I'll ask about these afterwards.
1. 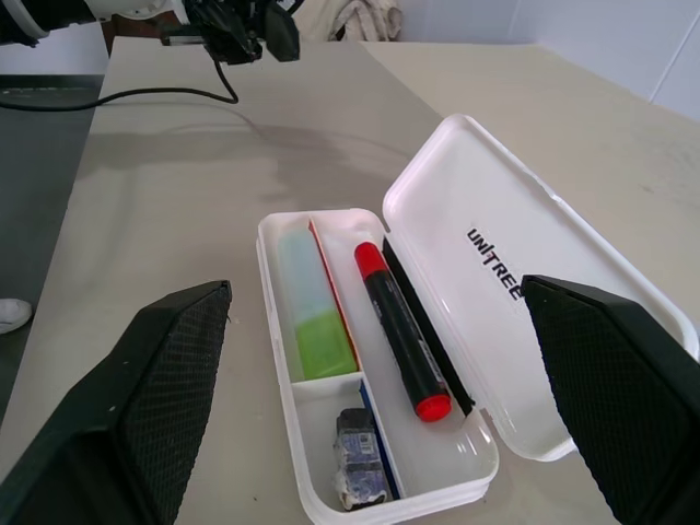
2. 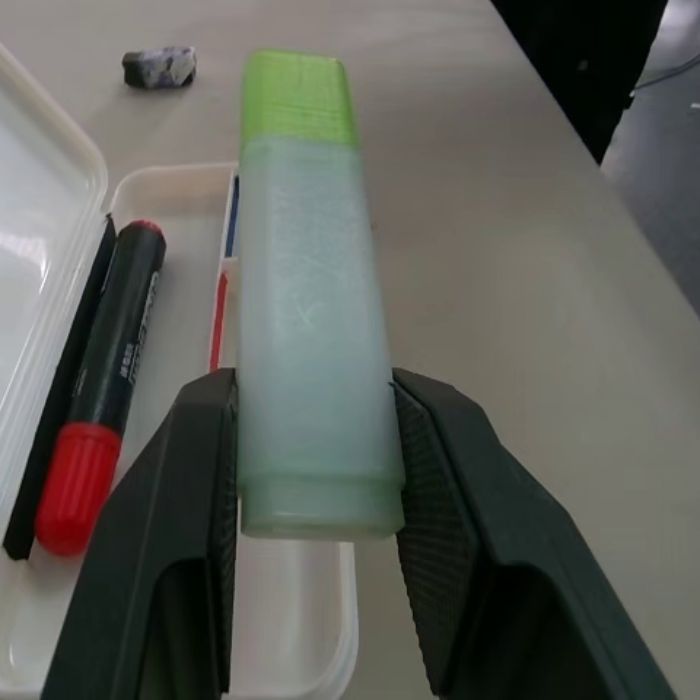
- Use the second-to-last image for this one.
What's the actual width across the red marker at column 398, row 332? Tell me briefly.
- Looks like 2 centimetres.
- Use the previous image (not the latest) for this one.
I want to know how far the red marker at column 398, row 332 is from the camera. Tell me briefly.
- Roughly 24 centimetres.
